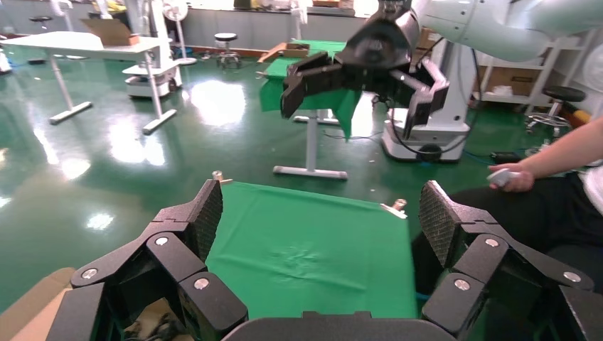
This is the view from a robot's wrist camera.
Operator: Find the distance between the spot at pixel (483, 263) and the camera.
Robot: From where the picture was taken, the spot at pixel (483, 263) is about 93 mm away.
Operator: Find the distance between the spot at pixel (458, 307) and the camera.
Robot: From where the picture was taken, the spot at pixel (458, 307) is about 78 mm away.
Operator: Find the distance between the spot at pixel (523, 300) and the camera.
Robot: From where the picture was taken, the spot at pixel (523, 300) is about 99 mm away.
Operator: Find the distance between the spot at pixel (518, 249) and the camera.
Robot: From where the picture was taken, the spot at pixel (518, 249) is about 102 mm away.
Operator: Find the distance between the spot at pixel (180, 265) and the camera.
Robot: From where the picture was taken, the spot at pixel (180, 265) is about 94 mm away.
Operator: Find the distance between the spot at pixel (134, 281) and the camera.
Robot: From where the picture was taken, the spot at pixel (134, 281) is about 97 mm away.
